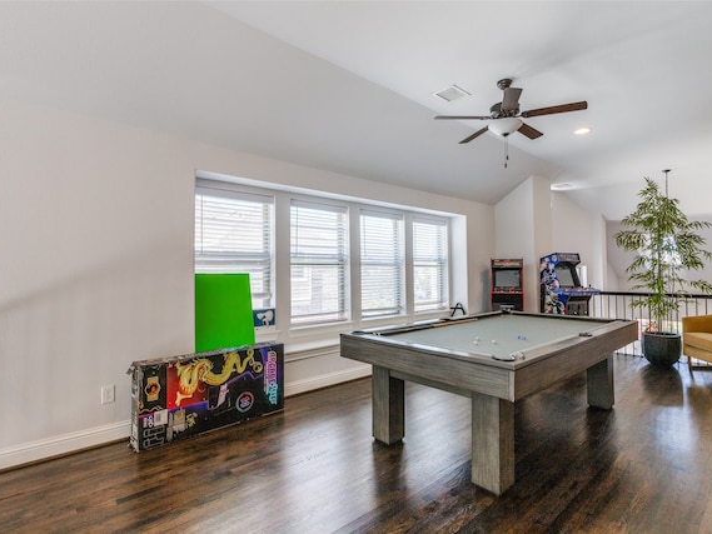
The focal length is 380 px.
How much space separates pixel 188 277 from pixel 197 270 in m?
0.41

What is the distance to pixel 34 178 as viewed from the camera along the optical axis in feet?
8.81

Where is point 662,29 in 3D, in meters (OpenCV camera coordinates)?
(2.09, -1.62, 2.50)

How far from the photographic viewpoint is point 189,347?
129 inches

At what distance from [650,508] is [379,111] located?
3.56 m

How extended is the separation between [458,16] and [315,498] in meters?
3.08

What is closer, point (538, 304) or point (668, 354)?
point (668, 354)

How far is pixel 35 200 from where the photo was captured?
2.69 metres

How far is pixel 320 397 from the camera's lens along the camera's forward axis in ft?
12.9

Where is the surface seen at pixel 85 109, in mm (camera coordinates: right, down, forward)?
(-1981, -1158, 2839)

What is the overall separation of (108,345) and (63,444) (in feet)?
2.35

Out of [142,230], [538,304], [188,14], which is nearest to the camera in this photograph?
[188,14]

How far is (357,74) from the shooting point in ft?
10.6

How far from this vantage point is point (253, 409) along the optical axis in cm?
333

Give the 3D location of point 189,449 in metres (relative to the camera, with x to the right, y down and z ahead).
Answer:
(-1.22, 1.34, 2.81)

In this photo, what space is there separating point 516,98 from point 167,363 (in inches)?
132

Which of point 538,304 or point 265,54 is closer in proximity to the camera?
point 265,54

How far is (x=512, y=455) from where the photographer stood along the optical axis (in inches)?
87.2

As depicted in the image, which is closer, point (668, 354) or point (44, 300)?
point (44, 300)

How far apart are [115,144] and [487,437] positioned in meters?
3.37

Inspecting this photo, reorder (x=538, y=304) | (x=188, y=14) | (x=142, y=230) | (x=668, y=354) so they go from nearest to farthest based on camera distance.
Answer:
(x=188, y=14), (x=142, y=230), (x=668, y=354), (x=538, y=304)

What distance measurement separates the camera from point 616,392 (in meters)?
3.89

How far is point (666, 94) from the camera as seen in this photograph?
3.41 metres
